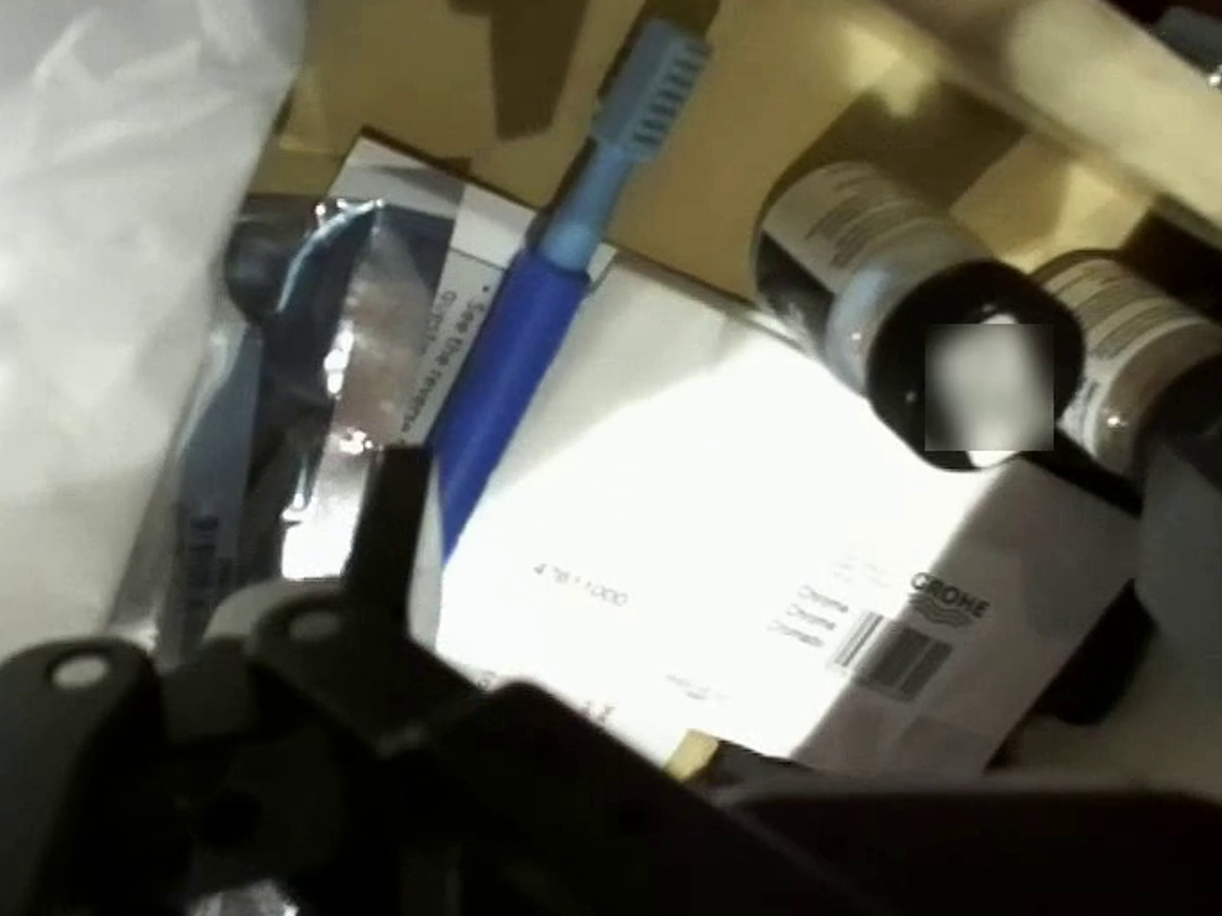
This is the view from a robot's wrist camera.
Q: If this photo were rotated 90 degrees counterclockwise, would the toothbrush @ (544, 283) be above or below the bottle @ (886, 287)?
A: Below.
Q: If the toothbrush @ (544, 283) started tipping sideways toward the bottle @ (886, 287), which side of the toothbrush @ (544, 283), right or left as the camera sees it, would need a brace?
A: Right.
